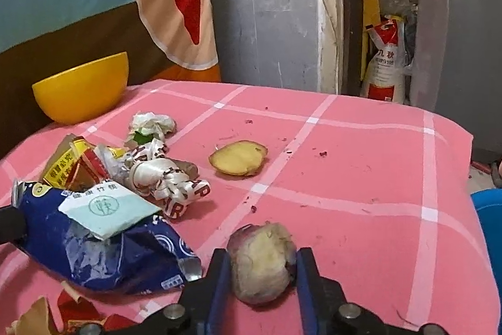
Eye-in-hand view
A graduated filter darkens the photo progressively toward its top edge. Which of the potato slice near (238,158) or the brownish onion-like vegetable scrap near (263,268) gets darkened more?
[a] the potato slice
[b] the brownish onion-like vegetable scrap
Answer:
[a] the potato slice
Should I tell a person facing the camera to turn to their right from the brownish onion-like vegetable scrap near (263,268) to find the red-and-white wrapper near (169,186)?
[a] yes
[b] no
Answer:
[a] yes
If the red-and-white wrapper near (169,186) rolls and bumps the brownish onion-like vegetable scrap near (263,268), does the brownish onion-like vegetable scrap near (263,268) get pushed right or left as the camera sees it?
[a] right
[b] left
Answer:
[a] right
